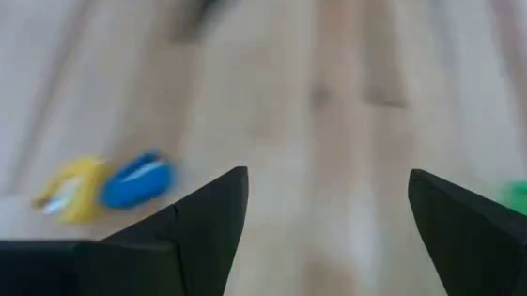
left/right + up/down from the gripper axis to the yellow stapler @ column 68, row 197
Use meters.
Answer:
0.152 m left, 0.048 m down
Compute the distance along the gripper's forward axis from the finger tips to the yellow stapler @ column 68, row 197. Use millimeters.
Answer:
62 mm
